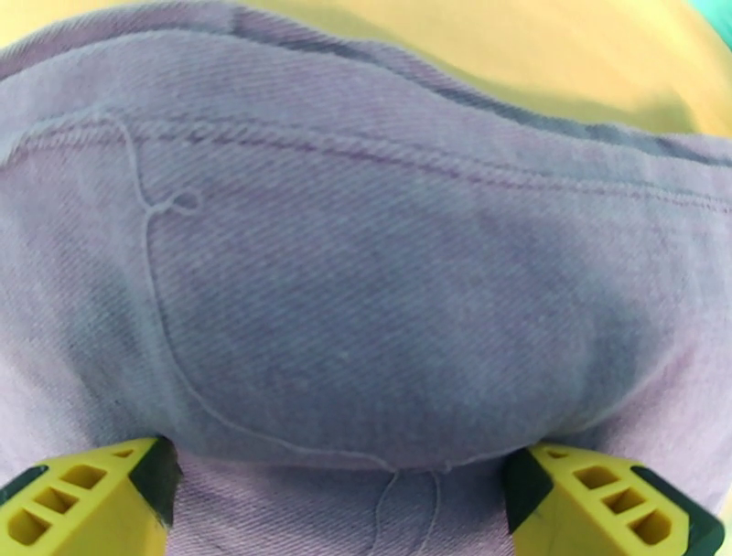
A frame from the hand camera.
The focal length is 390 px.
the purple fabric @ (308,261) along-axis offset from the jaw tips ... 2.2 centimetres
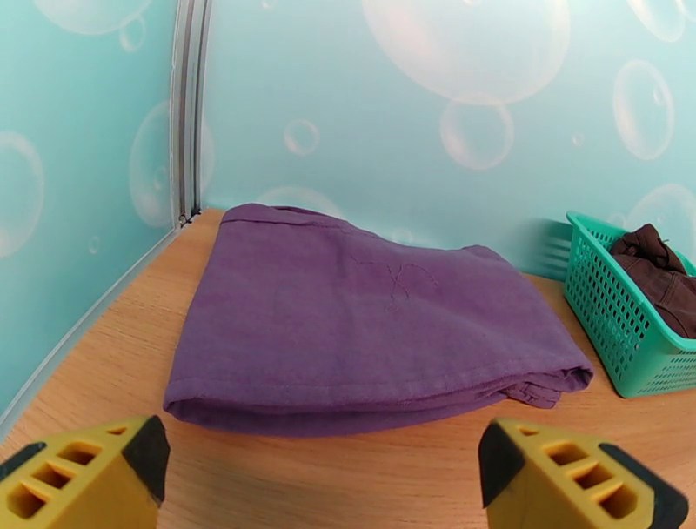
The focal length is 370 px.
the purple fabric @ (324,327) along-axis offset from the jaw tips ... 15.7 centimetres
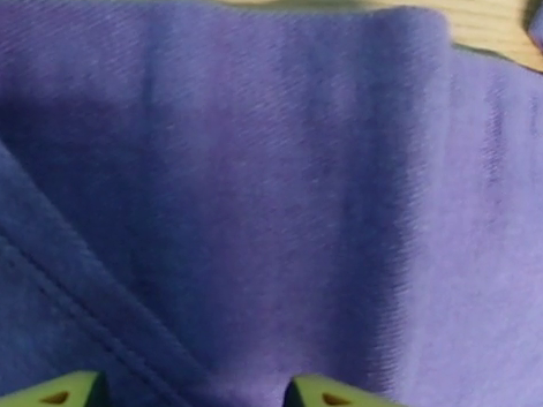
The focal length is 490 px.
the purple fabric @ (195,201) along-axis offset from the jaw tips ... 3.3 centimetres
